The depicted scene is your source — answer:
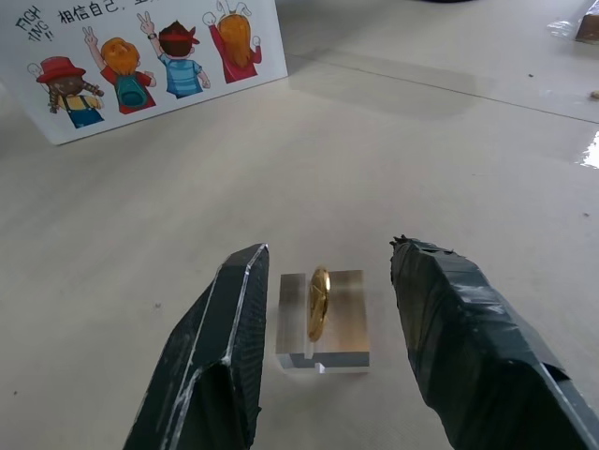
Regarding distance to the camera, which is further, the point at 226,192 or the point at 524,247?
the point at 226,192

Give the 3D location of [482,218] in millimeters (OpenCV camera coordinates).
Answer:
(79, -3, 153)

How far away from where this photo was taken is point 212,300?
72 mm

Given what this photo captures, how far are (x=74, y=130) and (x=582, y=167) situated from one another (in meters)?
0.281

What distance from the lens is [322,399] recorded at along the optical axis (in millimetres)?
117

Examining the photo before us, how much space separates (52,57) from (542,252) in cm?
25.8

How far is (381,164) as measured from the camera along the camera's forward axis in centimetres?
18.3

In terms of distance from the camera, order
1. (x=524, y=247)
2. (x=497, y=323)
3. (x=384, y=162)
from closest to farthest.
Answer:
(x=497, y=323), (x=524, y=247), (x=384, y=162)

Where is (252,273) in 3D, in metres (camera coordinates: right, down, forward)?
(-0.009, 0.010, 0.082)

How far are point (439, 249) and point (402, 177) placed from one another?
9.5 centimetres

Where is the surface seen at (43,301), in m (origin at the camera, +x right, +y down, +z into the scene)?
(-0.109, 0.033, 0.160)

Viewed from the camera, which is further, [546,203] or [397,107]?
[397,107]

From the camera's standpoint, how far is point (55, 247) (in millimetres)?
180

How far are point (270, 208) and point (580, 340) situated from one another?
127 millimetres

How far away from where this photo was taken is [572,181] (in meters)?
0.158

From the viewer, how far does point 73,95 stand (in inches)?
8.59

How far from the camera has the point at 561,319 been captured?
0.121m

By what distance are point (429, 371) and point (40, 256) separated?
0.599 ft

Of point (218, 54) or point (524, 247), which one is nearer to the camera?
point (524, 247)

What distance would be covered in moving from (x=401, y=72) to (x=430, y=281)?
0.197 meters

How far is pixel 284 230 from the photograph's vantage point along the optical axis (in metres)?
0.165

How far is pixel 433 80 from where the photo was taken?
8.80 inches

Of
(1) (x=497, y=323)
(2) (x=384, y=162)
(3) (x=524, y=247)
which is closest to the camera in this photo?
(1) (x=497, y=323)
